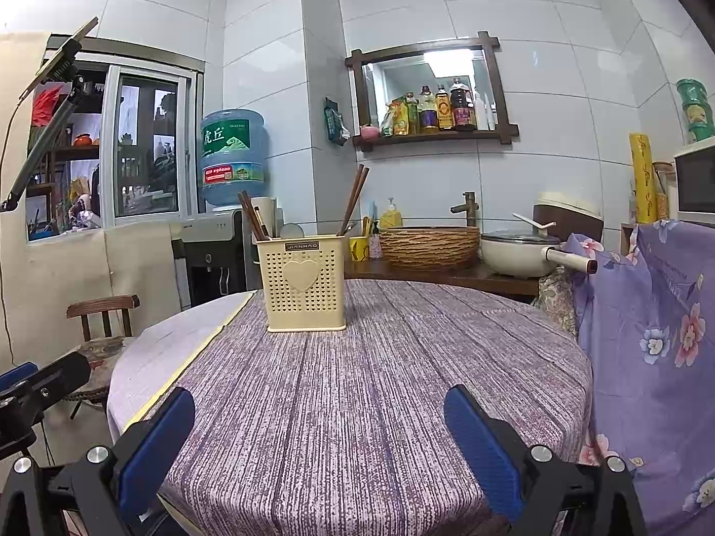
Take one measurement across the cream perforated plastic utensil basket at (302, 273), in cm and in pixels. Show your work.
True span ≈ 12.9 cm
Edges: (263, 284), (343, 282)
Apparent span = √((343 - 263)² + (284 - 282)²) = 80 px
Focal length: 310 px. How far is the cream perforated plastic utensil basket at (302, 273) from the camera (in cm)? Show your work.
Depth = focal length · true span / apparent span = 310 · 12.9 / 80 = 50.0 cm
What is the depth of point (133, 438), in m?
0.073
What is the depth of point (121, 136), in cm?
93.0
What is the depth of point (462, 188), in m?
1.193
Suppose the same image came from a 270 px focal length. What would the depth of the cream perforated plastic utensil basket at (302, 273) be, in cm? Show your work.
Depth = focal length · true span / apparent span = 270 · 12.9 / 80 = 43.5 cm
